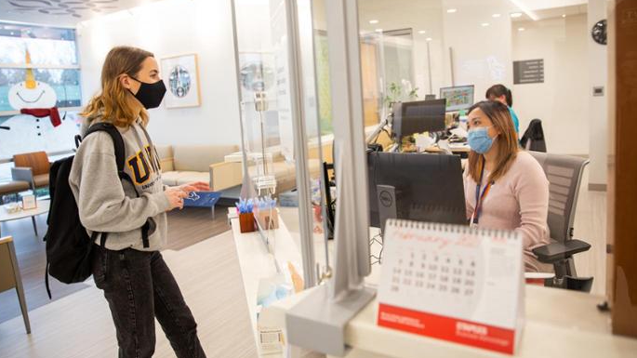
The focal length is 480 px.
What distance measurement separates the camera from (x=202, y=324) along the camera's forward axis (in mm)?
3332

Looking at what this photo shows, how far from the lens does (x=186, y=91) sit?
25.5 ft

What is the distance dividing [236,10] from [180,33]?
4184 mm

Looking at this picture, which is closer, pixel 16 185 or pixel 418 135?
pixel 418 135

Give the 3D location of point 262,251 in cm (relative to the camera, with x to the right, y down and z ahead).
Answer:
(-37, 49, 323)

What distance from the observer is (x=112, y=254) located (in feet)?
6.09

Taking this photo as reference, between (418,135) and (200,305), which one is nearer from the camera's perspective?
(418,135)

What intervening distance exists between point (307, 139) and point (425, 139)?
104 cm

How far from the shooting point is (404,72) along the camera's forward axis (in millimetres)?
5978

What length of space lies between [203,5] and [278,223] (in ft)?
17.3

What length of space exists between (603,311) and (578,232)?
10.5ft

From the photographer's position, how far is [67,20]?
28.2 feet

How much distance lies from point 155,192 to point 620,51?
1.78 metres

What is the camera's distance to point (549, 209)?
7.20ft

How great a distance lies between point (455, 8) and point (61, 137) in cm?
745

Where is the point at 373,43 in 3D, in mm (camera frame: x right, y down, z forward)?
(218, -540, 1914)

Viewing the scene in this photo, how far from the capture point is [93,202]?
178 cm

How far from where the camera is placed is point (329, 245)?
3.54 feet

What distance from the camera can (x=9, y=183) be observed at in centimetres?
737

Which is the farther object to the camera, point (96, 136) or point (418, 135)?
point (418, 135)

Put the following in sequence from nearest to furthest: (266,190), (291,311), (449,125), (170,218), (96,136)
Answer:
(291,311)
(96,136)
(266,190)
(449,125)
(170,218)

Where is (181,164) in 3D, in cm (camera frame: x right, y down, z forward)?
(-223, -24, 786)

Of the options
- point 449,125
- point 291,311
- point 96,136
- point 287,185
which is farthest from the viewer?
point 449,125
